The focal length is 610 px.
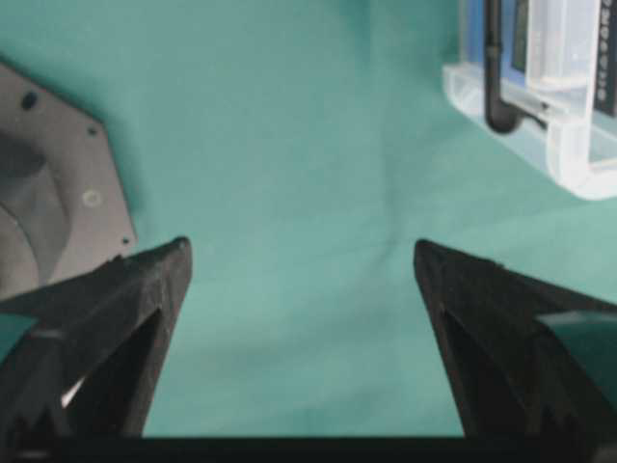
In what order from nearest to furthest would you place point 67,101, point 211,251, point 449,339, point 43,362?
point 43,362 → point 449,339 → point 67,101 → point 211,251

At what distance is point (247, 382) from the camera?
0.514 metres

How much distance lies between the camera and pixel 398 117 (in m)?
0.435

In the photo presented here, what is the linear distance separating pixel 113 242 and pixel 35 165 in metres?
0.071

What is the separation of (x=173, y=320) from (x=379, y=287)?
35.8cm

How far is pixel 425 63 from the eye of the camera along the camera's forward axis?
0.421 meters

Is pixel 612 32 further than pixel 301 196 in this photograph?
No

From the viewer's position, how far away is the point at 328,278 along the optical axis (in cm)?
48.2

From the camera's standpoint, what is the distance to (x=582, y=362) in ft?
0.292

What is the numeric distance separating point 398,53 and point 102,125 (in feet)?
0.659

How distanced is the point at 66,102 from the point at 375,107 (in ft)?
0.669

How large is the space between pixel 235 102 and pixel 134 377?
0.300 m

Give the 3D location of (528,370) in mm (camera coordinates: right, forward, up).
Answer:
(36, 97, -23)

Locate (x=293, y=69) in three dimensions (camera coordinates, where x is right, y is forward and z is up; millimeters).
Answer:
(-3, 407, 104)

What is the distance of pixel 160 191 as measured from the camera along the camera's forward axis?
42.7 centimetres

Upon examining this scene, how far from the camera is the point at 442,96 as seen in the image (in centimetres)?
43.4

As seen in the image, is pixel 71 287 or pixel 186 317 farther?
pixel 186 317

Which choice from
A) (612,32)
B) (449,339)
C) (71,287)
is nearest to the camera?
(71,287)

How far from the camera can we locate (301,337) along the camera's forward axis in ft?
1.649

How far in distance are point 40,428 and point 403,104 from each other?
0.378 m

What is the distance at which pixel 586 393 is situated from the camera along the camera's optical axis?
0.290 ft

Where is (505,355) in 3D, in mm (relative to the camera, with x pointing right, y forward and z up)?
(36, 106, -22)
